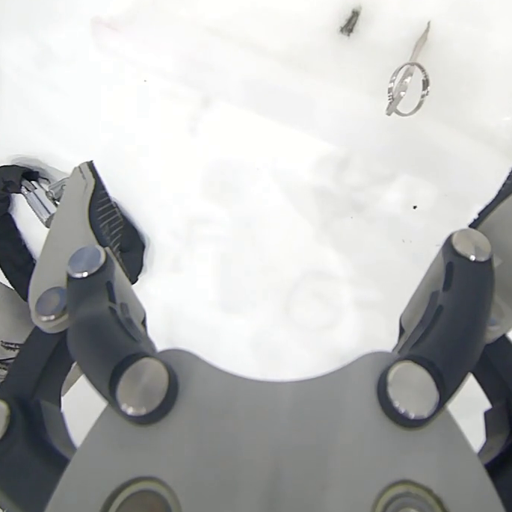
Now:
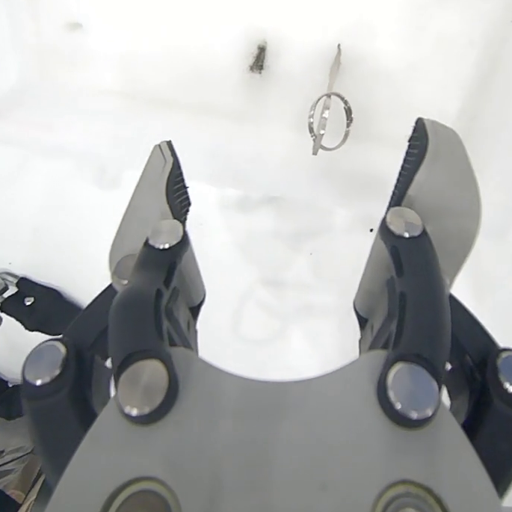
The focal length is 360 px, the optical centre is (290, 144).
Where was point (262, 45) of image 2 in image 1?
[357, 9]
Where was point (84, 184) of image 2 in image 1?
[165, 110]
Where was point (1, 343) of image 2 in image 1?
hidden
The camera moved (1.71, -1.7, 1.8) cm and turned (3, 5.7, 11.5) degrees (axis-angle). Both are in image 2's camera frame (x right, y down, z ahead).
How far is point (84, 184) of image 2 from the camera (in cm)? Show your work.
Same point in image 1: (165, 110)
Lens distortion: small
Without the rotation = (165, 110) rotated by (-3, -5.7, -11.5) degrees = (121, 158)
Shift in x = 121 - 84 = 37 px
Pixels from centre = 121 - 290 = -169 px
Depth = (focal length * move right - pixels from centre * move ahead) / shift = (360 * 1.71 - (-169) * 1.8) / 37 = (615.6 - (-304.2)) / 37 = 919.8 / 37 = 24.9 cm
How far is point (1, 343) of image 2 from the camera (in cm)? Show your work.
Same point in image 1: hidden, so can't triangulate
Depth by eye: about 34.8 cm
